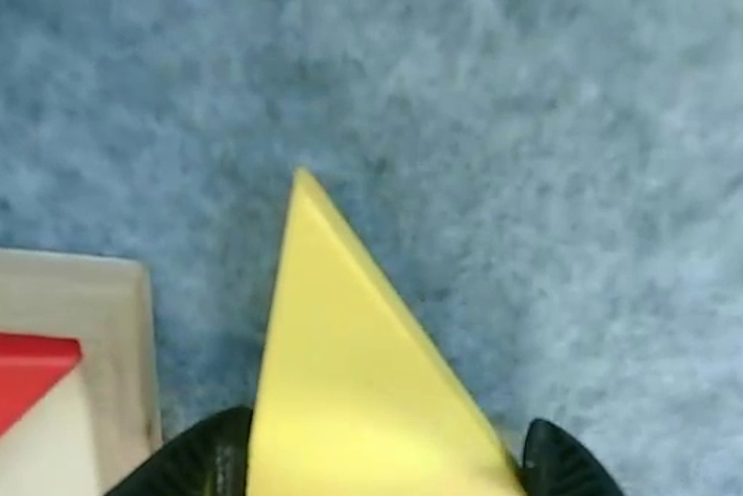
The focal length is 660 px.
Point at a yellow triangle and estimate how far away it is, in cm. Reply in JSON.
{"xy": [379, 464], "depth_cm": 10.7}
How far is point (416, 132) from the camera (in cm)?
9.4
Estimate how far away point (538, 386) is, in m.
0.119
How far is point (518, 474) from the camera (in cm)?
10.7
